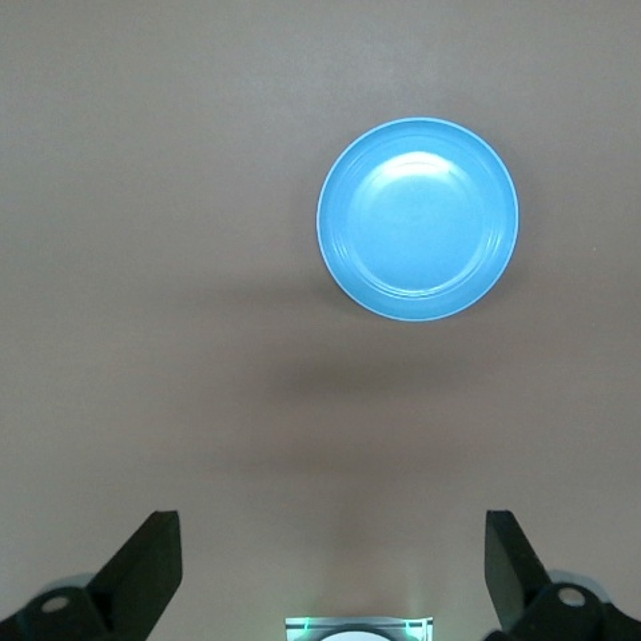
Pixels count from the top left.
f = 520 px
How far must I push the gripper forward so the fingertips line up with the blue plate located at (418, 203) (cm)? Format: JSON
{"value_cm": 37.0}
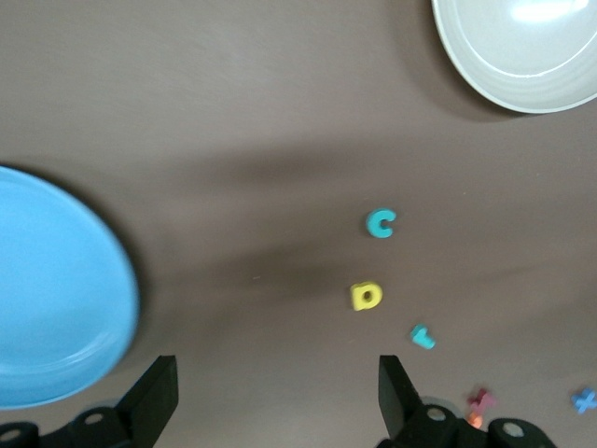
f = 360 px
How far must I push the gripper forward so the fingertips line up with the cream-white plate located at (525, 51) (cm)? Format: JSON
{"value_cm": 14.2}
